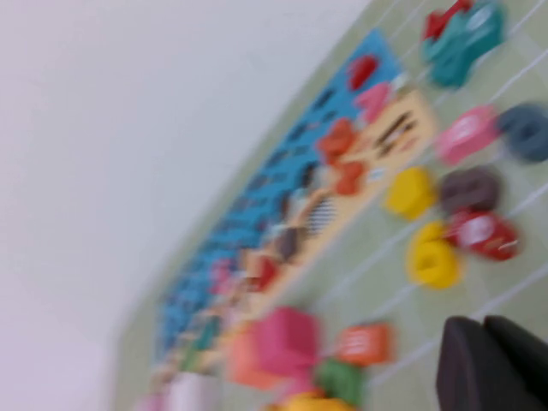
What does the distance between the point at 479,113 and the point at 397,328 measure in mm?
135

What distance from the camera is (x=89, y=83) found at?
1.793 ft

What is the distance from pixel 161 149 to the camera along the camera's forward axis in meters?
0.60

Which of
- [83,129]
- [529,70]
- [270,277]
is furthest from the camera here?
[83,129]

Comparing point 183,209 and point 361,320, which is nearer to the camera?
point 361,320

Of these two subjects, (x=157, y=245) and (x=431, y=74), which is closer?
(x=431, y=74)

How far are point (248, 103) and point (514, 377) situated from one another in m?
0.51

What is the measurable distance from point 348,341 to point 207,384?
0.649 feet

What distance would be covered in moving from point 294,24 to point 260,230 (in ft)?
0.68

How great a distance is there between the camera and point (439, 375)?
0.383 ft

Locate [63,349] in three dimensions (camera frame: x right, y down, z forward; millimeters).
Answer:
(-324, 221, 833)

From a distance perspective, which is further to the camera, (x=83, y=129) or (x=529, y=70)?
(x=83, y=129)

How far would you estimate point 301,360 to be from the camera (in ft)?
1.17

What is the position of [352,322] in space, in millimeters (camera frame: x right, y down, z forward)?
(56, 73, 342)

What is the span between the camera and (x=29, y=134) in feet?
1.92

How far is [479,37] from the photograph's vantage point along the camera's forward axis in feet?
1.06

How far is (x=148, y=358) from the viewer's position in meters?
0.63

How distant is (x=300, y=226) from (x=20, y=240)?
1.405ft

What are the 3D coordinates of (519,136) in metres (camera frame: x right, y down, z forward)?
(0.133, -0.040, 0.276)

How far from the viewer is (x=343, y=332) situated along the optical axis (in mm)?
337

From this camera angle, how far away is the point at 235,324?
0.48 meters

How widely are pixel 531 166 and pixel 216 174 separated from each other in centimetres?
40.8

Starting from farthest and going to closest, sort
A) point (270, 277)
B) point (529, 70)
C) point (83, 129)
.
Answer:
point (83, 129) > point (270, 277) > point (529, 70)
